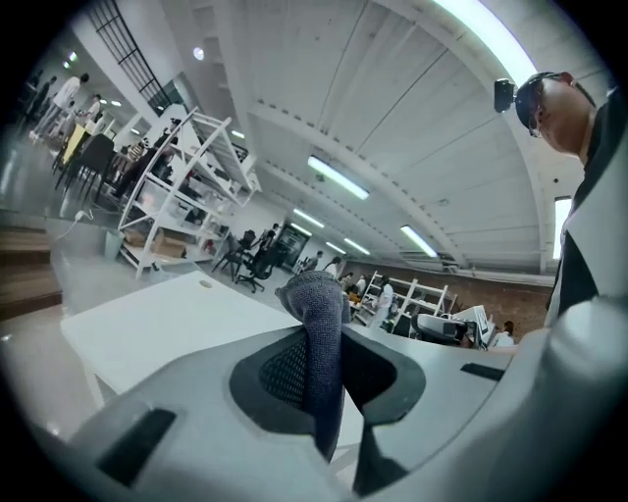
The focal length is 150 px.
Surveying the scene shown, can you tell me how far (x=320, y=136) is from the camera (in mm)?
2044

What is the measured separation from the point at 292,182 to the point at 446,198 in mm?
3684

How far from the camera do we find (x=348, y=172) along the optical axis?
2.73m

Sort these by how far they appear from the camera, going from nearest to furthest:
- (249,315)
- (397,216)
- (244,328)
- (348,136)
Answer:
(244,328) < (249,315) < (348,136) < (397,216)

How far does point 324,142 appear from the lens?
207.1 cm

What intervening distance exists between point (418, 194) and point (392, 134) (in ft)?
3.98

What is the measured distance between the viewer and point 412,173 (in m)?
1.94

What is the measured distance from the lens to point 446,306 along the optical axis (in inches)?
119.96

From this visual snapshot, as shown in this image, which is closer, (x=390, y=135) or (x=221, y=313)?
(x=221, y=313)

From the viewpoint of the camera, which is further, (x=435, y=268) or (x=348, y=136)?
(x=435, y=268)

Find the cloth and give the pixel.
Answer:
[320,344]

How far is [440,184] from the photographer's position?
5.890 ft

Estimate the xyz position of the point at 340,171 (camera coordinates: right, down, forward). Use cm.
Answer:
(42.1, -163.6, 282.4)

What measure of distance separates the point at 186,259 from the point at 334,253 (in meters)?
4.75

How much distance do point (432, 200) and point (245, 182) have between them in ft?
11.79

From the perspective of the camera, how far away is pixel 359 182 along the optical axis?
288.1cm

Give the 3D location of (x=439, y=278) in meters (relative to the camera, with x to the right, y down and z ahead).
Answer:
(3.603, 0.858, 3.737)

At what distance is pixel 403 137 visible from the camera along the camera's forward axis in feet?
4.85
